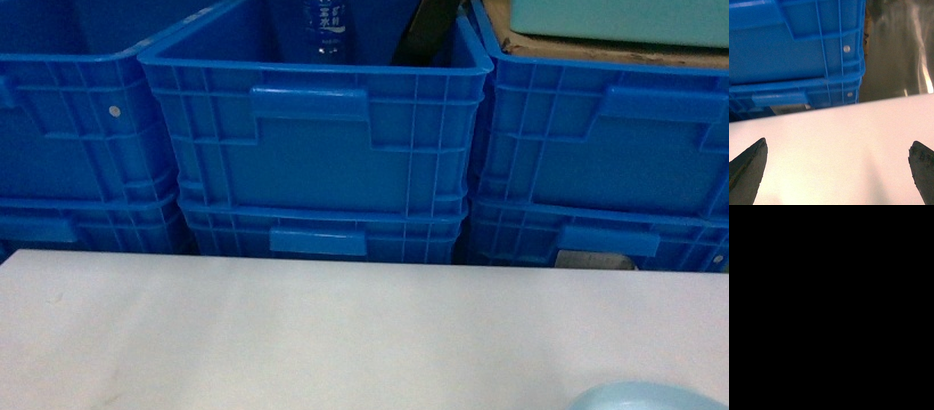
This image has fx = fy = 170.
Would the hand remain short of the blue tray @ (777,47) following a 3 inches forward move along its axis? Yes
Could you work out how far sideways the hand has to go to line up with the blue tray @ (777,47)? Approximately 3.1 inches left.
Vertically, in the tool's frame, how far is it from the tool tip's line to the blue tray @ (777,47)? Moving 0.7 inches up aligns it.
